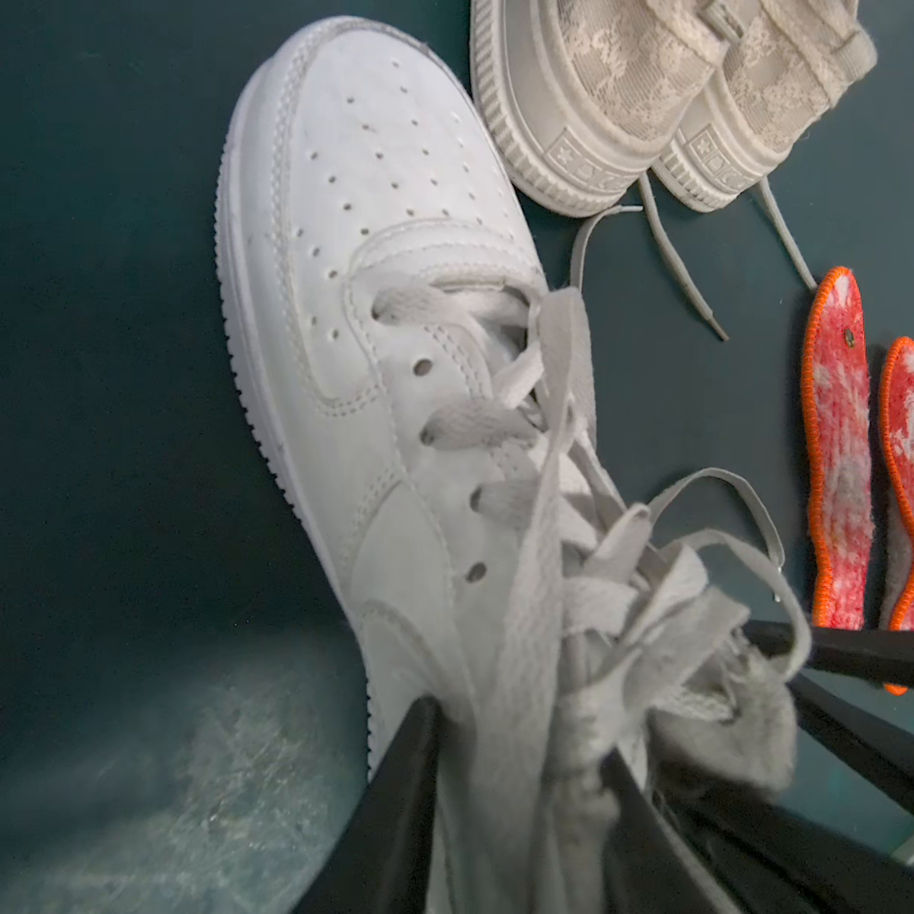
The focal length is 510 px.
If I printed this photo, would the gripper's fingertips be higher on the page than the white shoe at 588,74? No.
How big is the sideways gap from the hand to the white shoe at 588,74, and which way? It's 2.8 cm to the right.
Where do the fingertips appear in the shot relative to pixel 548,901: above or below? The fingertips appear above pixel 548,901 in the shot.
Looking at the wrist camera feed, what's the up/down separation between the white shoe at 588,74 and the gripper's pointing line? About 11.5 cm up.
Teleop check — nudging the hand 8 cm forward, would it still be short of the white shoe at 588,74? yes
